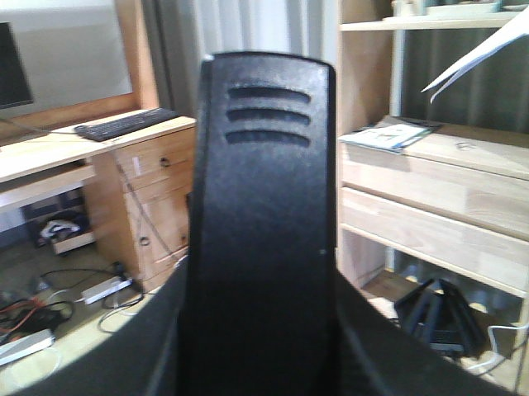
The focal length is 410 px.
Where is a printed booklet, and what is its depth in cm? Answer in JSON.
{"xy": [388, 135], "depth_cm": 123.5}
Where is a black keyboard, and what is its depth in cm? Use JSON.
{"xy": [125, 123], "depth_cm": 176.1}
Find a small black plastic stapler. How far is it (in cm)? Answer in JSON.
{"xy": [440, 318], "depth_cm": 132.1}
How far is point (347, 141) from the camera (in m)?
1.249
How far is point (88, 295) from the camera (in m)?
1.909
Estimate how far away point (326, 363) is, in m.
0.083
